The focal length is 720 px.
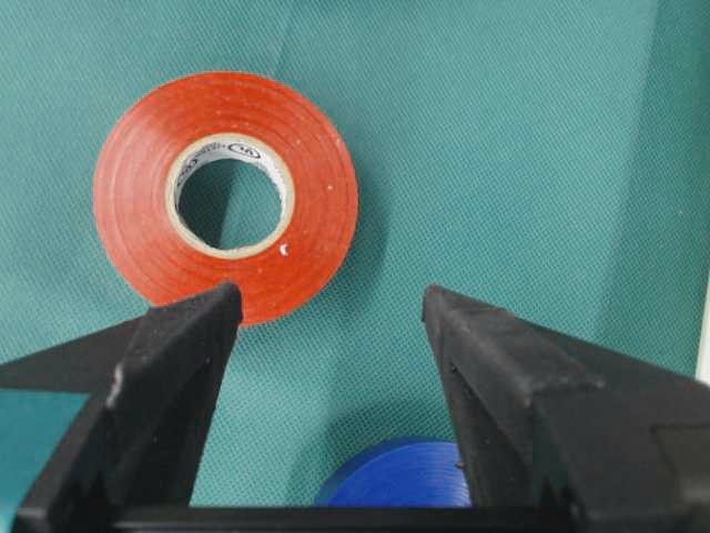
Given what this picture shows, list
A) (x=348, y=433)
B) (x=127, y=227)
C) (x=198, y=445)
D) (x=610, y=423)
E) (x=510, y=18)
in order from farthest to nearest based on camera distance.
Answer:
(x=510, y=18), (x=348, y=433), (x=127, y=227), (x=198, y=445), (x=610, y=423)

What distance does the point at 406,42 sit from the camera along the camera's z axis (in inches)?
9.43

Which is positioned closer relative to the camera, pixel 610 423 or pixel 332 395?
pixel 610 423

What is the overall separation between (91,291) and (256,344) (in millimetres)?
51

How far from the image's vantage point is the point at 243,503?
0.21 meters

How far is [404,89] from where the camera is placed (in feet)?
0.78

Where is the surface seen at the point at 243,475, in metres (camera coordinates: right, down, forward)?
(-0.032, 0.059, 0.213)

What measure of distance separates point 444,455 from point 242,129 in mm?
111

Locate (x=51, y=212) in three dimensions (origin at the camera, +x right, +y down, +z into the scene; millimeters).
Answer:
(-88, -19, 213)

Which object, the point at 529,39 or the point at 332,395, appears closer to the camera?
the point at 332,395

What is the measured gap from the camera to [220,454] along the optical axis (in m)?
0.21

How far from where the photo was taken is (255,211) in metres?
0.22

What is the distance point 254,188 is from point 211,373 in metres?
0.10

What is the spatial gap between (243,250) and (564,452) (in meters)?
0.13

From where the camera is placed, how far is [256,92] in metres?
0.21

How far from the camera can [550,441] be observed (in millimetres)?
88

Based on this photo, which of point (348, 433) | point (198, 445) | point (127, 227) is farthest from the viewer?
point (348, 433)

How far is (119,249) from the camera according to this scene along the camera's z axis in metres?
0.20

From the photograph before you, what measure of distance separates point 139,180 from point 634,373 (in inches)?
5.85

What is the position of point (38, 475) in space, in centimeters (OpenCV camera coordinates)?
(-3.3, 2.1, 7.7)

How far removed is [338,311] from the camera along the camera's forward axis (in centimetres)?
22.4

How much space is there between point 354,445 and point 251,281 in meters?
0.06
